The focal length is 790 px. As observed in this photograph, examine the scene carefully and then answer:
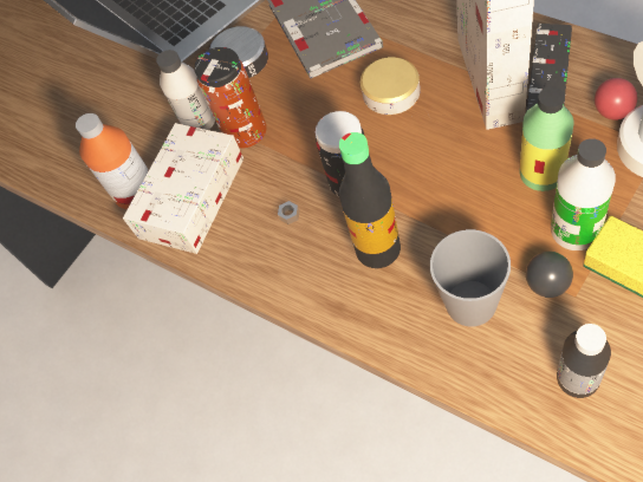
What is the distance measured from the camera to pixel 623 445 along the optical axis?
33.53 inches

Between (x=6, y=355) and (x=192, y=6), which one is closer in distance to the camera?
(x=192, y=6)

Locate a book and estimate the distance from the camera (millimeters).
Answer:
[324,24], 1225 millimeters

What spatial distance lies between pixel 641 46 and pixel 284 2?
23.51 inches

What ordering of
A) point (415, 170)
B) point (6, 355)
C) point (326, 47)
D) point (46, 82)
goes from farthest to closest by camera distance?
point (6, 355), point (46, 82), point (326, 47), point (415, 170)

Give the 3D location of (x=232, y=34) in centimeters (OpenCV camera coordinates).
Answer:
(-13.5, -31.5, 121.7)

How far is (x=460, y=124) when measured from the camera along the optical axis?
43.47 inches

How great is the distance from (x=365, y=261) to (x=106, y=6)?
66.6 centimetres

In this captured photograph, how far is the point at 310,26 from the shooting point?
1228 mm

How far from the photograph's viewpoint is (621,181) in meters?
1.014

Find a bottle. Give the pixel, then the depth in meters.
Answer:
[111, 158], 1.036 meters

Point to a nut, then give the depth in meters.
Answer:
(292, 215), 1.062 meters

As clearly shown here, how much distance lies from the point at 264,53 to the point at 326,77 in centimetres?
10.2

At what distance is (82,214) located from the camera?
1142 mm

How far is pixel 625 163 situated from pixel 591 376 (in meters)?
0.334

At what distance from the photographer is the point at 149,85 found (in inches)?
48.93

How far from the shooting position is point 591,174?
2.810ft

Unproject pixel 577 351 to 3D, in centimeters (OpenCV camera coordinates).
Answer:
(26.8, 11.6, 80.7)

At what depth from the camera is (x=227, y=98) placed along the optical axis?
1049 millimetres
